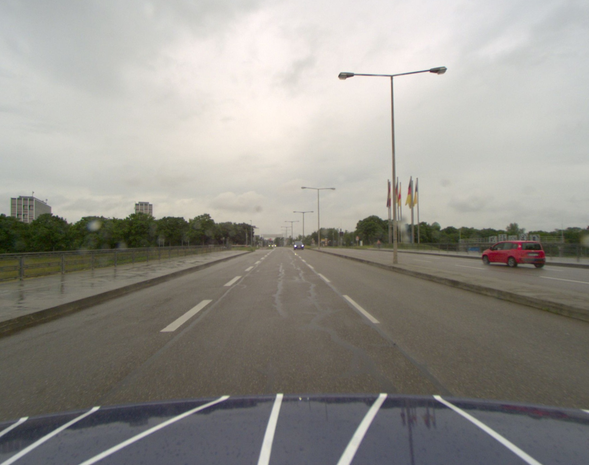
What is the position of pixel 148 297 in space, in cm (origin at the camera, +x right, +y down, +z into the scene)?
(-490, 214, 988)

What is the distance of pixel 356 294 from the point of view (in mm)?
9486

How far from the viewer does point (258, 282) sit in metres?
12.6

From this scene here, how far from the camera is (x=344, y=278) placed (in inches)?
522

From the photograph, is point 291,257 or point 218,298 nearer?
point 218,298

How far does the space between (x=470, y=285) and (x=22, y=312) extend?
1188 centimetres

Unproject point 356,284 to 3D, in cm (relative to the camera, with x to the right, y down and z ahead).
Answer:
(228, 196, 1149)

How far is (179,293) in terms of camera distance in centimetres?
1044

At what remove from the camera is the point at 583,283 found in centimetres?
1165

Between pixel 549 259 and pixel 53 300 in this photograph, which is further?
pixel 549 259

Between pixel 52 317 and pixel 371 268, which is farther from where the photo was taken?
pixel 371 268

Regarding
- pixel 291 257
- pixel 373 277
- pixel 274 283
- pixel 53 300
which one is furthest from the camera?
pixel 291 257

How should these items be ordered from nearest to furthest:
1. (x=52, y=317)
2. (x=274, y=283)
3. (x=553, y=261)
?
(x=52, y=317), (x=274, y=283), (x=553, y=261)

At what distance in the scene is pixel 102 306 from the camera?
8.61m

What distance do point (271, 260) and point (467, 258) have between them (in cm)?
1858

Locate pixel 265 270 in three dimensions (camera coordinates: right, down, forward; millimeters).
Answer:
(-1751, 2248, 17798)

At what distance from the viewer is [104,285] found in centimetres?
1089

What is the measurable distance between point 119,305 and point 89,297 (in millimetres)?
1039

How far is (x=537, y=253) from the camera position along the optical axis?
52.6 feet

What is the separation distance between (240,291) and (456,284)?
22.7 ft

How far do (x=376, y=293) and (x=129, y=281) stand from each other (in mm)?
9709

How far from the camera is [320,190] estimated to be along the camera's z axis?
5166cm

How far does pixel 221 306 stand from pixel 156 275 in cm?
789
